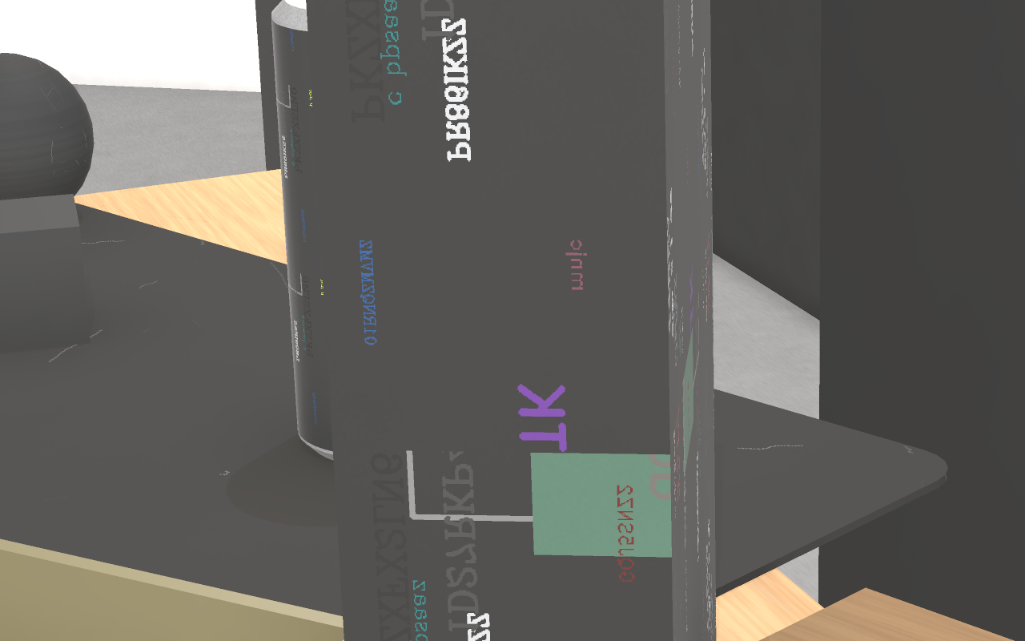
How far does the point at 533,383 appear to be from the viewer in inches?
17.48

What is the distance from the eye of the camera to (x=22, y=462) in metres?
0.771

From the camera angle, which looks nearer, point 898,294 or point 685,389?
point 685,389

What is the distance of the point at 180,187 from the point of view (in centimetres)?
105.9

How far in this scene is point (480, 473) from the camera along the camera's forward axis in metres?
0.451

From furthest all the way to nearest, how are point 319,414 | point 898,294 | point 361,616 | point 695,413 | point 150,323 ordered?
point 898,294 > point 150,323 > point 319,414 > point 695,413 > point 361,616

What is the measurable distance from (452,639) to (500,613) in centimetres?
1.0

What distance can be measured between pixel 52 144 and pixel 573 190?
571 millimetres

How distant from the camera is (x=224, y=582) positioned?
0.684 m

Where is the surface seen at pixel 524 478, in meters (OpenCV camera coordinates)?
(0.002, 0.027, 0.450)

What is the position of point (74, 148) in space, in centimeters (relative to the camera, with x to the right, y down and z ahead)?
(-16.5, -6.4, 98.0)

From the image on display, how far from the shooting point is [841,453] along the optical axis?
75.6 cm

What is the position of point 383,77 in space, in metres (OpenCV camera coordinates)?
(-0.021, -0.040, 0.430)

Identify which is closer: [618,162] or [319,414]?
[618,162]

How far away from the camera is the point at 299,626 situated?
54.8 centimetres

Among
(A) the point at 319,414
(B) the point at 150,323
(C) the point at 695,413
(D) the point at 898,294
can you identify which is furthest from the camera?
(D) the point at 898,294

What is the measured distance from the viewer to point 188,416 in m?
0.803

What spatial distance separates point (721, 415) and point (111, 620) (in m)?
0.264

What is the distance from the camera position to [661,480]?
447mm

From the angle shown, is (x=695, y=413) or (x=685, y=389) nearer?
(x=685, y=389)

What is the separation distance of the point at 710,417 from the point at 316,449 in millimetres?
208

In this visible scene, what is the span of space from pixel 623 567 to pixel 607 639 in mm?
14

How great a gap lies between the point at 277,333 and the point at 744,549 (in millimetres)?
235
